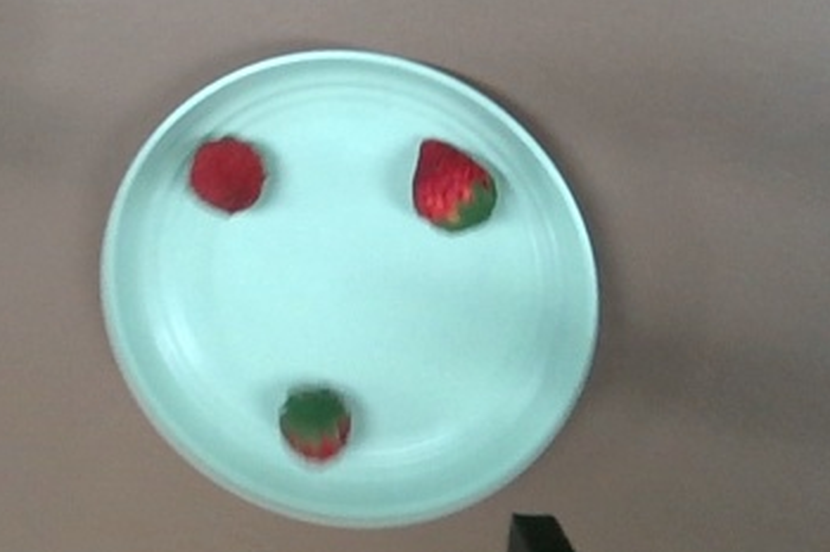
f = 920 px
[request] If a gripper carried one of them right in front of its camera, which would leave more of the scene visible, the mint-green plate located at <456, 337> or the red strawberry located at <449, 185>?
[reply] the red strawberry
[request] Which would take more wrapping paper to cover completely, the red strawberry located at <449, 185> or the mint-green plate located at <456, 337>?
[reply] the mint-green plate
